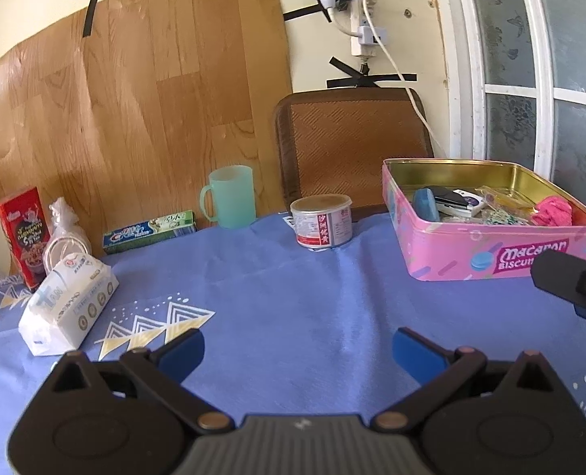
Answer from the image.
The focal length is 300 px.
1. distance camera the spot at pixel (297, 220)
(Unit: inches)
16.5
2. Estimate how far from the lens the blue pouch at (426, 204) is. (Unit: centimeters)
36.8
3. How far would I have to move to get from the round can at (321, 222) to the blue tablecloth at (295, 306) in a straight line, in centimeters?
13.7
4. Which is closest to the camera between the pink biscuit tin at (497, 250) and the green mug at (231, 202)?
pink biscuit tin
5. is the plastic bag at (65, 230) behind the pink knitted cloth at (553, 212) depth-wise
Yes.
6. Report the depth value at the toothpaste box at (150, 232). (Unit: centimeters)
53.8
